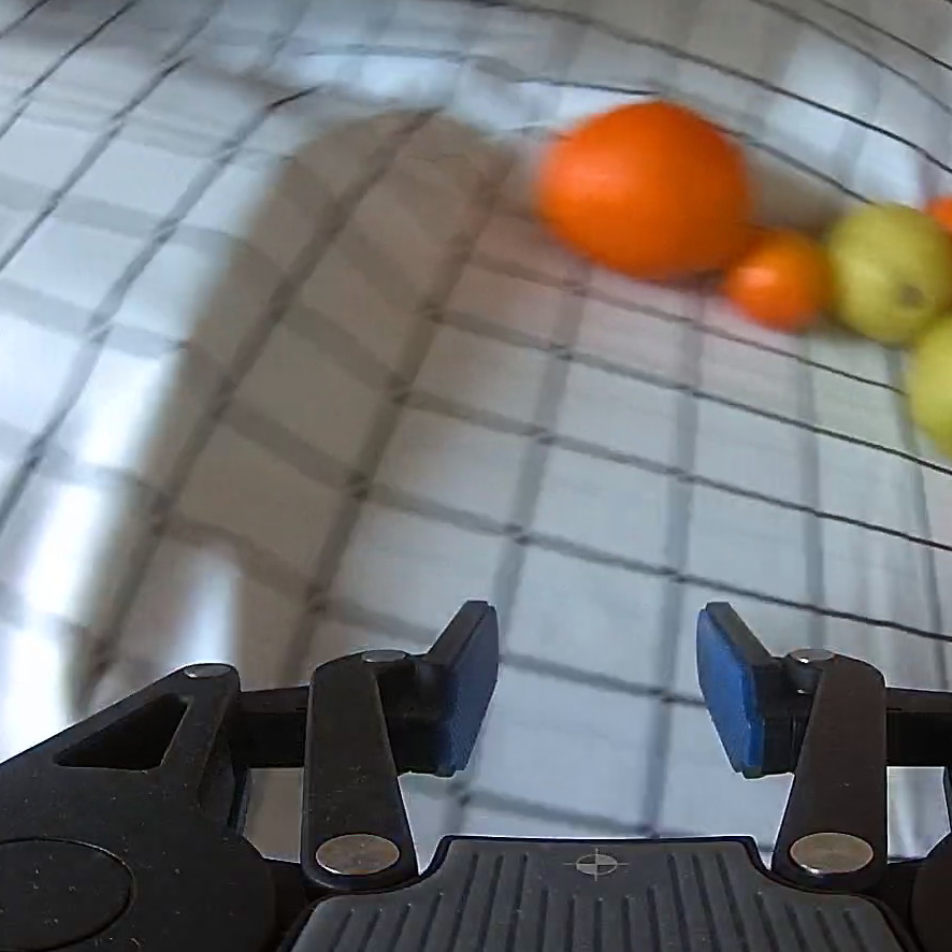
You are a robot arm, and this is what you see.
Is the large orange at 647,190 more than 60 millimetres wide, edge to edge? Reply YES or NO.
YES
